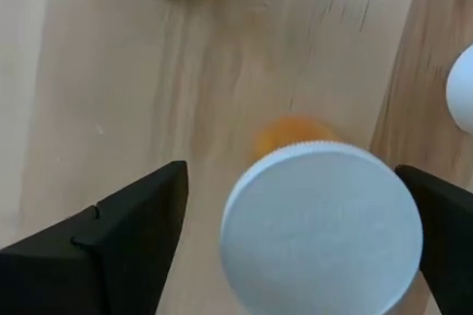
I need to know whether the orange pill bottle seen at (x=319, y=222) is less than 2 centimetres from the hand's fingertips. Write 1 for yes and 0 for no.
0
